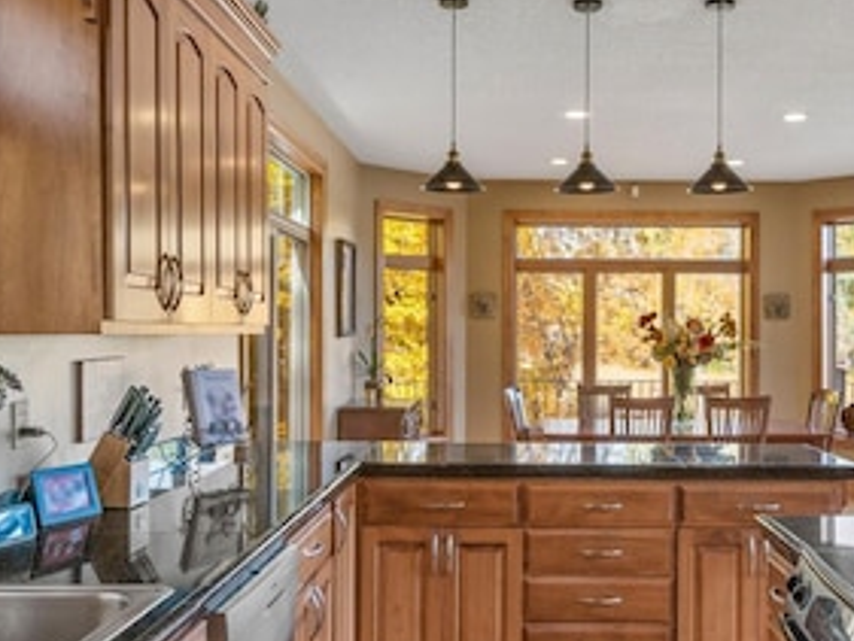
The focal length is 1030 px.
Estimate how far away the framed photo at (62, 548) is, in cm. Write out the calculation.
Edges: (33, 575), (99, 520)
True span ≈ 19.0 cm
Span in pixels = √((99 - 33)² + (575 - 520)²) = 86 px
Depth = focal length × true span / span in pixels = 1030 × 19.0 / 86 = 227.6 cm
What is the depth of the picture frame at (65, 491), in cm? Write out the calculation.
Edges: (32, 502), (98, 487)
True span ≈ 16.6 cm
Span in pixels = √((98 - 32)² + (502 - 487)²) = 68 px
Depth = focal length × true span / span in pixels = 1030 × 16.6 / 68 = 251.4 cm
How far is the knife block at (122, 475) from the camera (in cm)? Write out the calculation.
Edges: (117, 432), (117, 510)
True span ≈ 20.4 cm
Span in pixels = 510 - 432 = 78 px
Depth = focal length × true span / span in pixels = 1030 × 20.4 / 78 = 269.4 cm
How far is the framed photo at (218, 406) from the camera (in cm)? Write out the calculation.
Edges: (213, 366), (213, 446)
True span ≈ 27.0 cm
Span in pixels = 446 - 366 = 80 px
Depth = focal length × true span / span in pixels = 1030 × 27.0 / 80 = 347.6 cm
